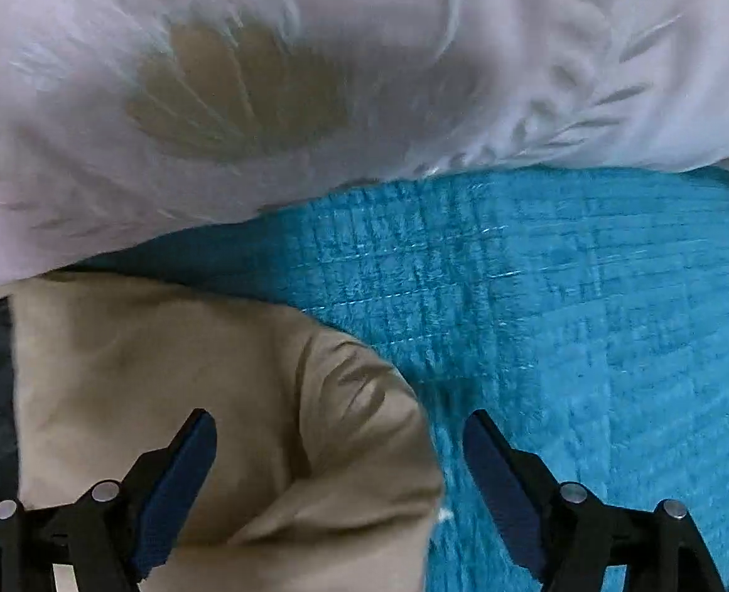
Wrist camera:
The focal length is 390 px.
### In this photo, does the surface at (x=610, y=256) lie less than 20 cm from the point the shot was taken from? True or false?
True

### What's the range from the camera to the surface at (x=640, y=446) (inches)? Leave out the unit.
5.3

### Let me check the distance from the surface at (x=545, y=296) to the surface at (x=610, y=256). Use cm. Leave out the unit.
3.7

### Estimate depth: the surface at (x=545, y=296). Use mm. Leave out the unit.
135

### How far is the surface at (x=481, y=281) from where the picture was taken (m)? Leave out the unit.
0.133

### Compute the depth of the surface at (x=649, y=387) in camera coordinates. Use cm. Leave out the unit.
13.5

